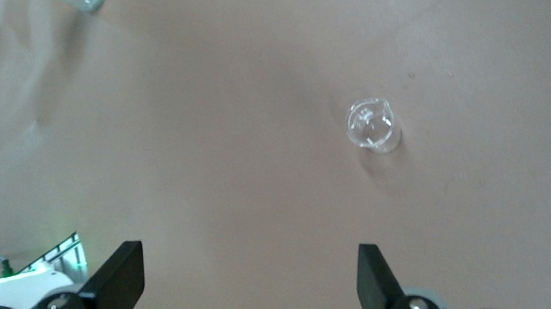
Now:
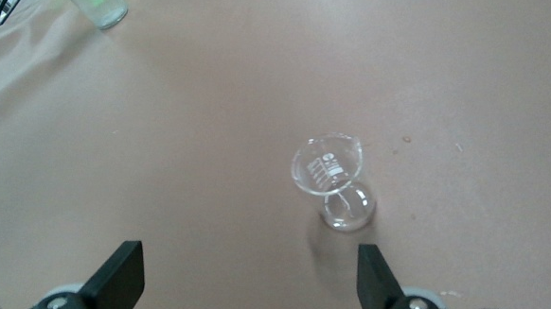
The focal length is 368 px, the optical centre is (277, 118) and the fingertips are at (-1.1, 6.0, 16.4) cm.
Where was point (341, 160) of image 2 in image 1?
[368, 105]
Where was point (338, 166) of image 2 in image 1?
[370, 111]
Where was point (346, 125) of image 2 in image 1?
[359, 74]
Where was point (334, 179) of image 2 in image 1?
[369, 122]
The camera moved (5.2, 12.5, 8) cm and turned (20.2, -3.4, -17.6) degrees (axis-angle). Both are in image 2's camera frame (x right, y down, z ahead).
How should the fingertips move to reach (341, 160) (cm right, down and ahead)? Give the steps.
Same point in image 1: (368, 105)
Lens distortion: small
With the camera's turn undone = (368, 105) rotated by (-20.2, 3.4, 17.6) degrees = (377, 273)
Parallax in y = 273 − 160 = 113 px
Pixels from centre = 273 − 118 = 155 px
Depth = (focal length × move down − pixels from centre × move ahead) ÷ parallax = (368 × 12.5 − 155 × 8) ÷ 113 = (4600 − 1240) ÷ 113 = 3360 ÷ 113 = 29.7 cm
Right of the camera = (x − centre x) × depth ÷ focal length = (341 − 277) × 29.7 ÷ 368 = 5.2 cm
Down from the camera = (y − centre y) × depth ÷ focal length = (160 − 118) × 29.7 ÷ 368 = 3.4 cm
Offset = (right, down, depth) − fingertips = (5.2, 3.4, 29.7) − (-1.1, 6.0, 16.4) = (6.3, -2.6, 13.3) cm
Between the fingers? no
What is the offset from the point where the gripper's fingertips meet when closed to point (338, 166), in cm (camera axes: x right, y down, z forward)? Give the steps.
Same point in image 1: (370, 111)
Lens distortion: small
With the camera's turn undone = (370, 111) rotated by (-20.2, 3.4, 17.6) degrees = (378, 280)
Parallax in y = 280 − 166 = 114 px
Pixels from centre = 280 − 118 = 162 px
Depth = (focal length × move down − pixels from centre × move ahead) ÷ parallax = (368 × 12.5 − 162 × 8) ÷ 114 = (4600 − 1296) ÷ 114 = 3304 ÷ 114 = 29.0 cm
Right of the camera = (x − centre x) × depth ÷ focal length = (338 − 277) × 29.0 ÷ 368 = 4.8 cm
Down from the camera = (y − centre y) × depth ÷ focal length = (166 − 118) × 29.0 ÷ 368 = 3.8 cm
Offset = (right, down, depth) − fingertips = (4.8, 3.8, 29.0) − (-1.1, 6.0, 16.4) = (5.9, -2.2, 12.6) cm
Between the fingers? no
